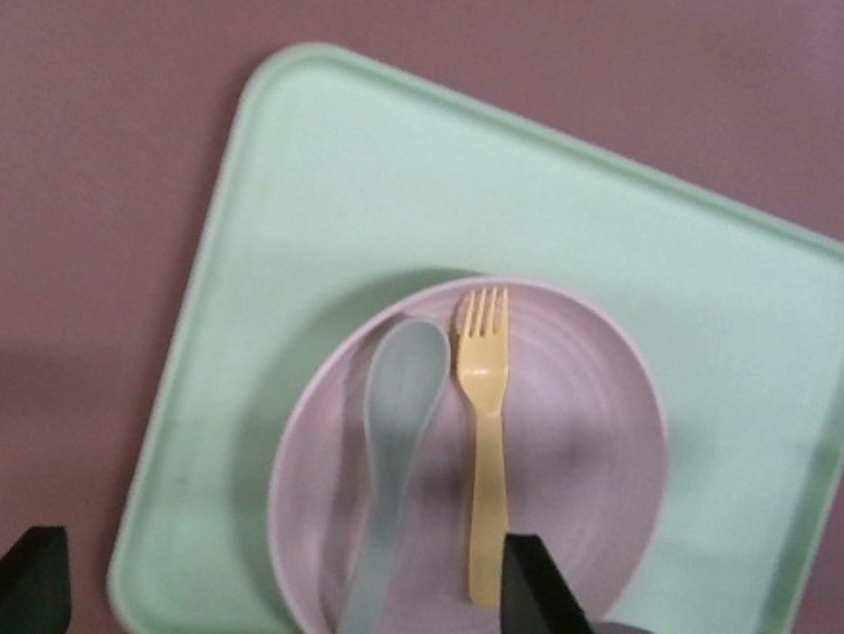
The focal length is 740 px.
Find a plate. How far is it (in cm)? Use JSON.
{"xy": [583, 409], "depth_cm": 36.0}
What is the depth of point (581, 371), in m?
0.355
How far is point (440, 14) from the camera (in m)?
0.327
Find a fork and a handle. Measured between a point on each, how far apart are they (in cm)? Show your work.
Fork: pixel (482, 363), depth: about 33.4 cm
Handle: pixel (489, 505), depth: about 34.4 cm
Offset in the image plane: about 6.7 cm
Depth offset = 34.4 - 33.4 = 1.0 cm
Straight-line distance = sqrt(offset in the image plane^2 + depth offset^2) = sqrt(6.7^2 + 1.0^2) = 6.8 cm
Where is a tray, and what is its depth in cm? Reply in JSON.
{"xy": [371, 186], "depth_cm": 32.6}
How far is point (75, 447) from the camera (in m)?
0.305
